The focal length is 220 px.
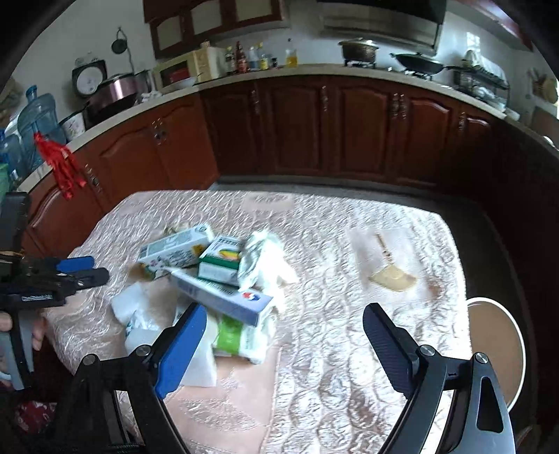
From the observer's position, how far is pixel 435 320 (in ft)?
0.652

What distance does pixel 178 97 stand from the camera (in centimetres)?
88.0

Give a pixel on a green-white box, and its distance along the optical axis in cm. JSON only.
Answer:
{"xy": [220, 262], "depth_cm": 21.8}

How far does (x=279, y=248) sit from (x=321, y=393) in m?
0.189

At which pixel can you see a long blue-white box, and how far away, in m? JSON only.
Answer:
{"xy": [223, 297], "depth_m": 0.199}

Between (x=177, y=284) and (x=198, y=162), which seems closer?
(x=177, y=284)

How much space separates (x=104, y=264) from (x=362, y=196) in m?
1.377

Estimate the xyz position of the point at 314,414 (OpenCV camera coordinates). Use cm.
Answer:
(3.1, 15.7, 15.5)

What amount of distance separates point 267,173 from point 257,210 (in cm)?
112.4

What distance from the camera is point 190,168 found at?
3.852 ft

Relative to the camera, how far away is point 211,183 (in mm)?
1438

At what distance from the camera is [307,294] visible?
26.0cm

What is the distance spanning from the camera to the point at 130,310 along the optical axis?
23.6 centimetres

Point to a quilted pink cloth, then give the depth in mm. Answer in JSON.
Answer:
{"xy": [331, 366], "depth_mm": 191}

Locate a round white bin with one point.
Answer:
(496, 349)

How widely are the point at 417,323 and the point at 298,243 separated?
0.663 ft

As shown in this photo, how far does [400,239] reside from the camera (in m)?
0.304

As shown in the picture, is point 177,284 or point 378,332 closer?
point 378,332

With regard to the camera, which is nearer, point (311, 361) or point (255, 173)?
point (311, 361)

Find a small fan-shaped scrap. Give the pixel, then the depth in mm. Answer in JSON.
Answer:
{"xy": [393, 274], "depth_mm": 263}

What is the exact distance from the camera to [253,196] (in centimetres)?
42.9

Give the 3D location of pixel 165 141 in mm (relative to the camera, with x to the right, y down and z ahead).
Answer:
(-604, -555, 917)
